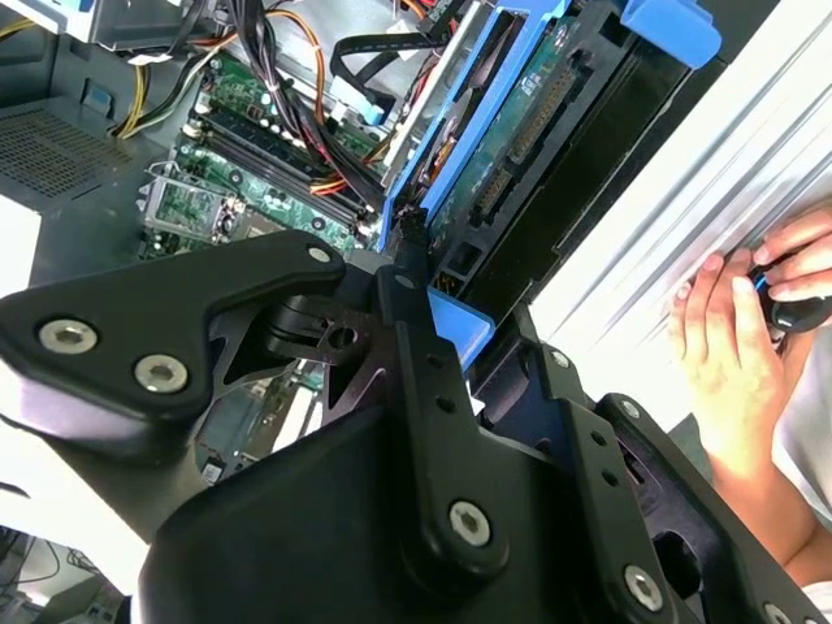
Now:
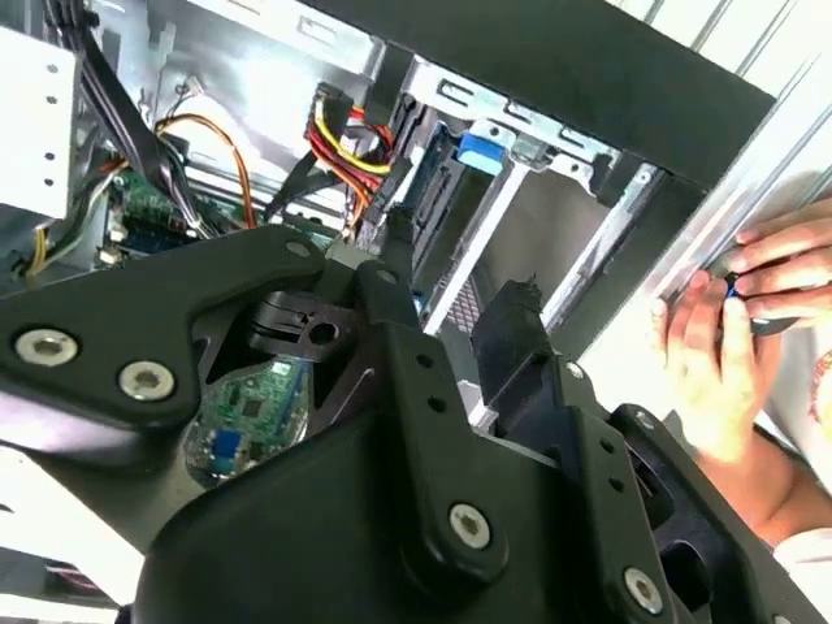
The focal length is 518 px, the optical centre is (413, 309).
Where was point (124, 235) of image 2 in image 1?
[208, 110]
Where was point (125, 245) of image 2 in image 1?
[208, 116]
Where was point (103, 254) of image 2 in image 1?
[186, 128]
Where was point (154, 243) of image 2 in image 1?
[231, 124]
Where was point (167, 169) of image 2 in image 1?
[260, 29]
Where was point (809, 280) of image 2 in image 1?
[831, 270]
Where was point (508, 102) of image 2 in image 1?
out of view
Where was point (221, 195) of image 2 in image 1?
[297, 98]
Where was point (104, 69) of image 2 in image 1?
out of view
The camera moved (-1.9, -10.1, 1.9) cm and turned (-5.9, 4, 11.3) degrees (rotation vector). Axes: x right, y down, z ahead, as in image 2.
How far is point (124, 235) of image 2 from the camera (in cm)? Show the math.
In image 1: (208, 110)
Lens distortion: small
Without the rotation = (208, 110) rotated by (5.9, -4, -11.3) degrees = (111, 90)
Disparity in y = 90 - 235 = -145 px
Pixels from centre = 90 - 309 = -219 px
Depth = (focal length * move down - pixels from centre * move ahead) / disparity = (518 * (-10.1) - (-219) * 1.9) / (-145) = (-5231.8 - (-416.1)) / (-145) = -4815.7 / (-145) = 33.2 cm
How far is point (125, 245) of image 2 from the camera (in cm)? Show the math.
In image 1: (208, 116)
Lens distortion: small
Without the rotation = (208, 116) rotated by (5.9, -4, -11.3) degrees = (113, 97)
Disparity in y = 97 - 245 = -148 px
Pixels from centre = 97 - 309 = -212 px
Depth = (focal length * move down - pixels from centre * move ahead) / disparity = (518 * (-10.1) - (-212) * 1.9) / (-148) = (-5231.8 - (-402.8)) / (-148) = -4829 / (-148) = 32.6 cm
